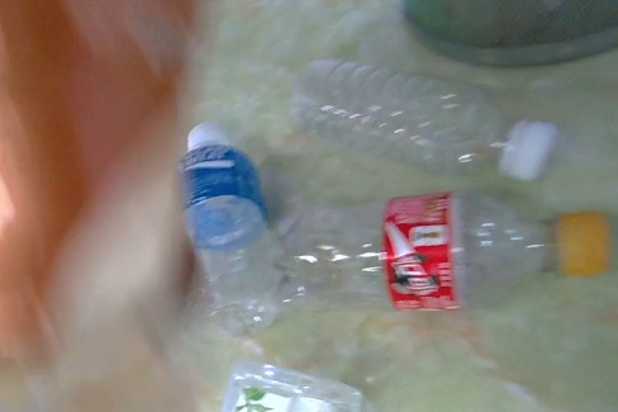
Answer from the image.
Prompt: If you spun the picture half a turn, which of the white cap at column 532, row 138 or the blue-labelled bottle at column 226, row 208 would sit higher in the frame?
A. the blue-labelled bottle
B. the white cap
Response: A

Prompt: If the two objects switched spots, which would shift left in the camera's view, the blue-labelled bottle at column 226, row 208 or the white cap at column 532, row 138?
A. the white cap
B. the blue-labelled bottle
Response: A

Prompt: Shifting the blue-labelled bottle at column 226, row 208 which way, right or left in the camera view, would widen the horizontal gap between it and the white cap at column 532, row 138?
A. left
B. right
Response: A

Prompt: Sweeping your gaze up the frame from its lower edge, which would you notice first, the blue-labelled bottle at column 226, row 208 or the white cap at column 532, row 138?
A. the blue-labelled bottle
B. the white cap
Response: A

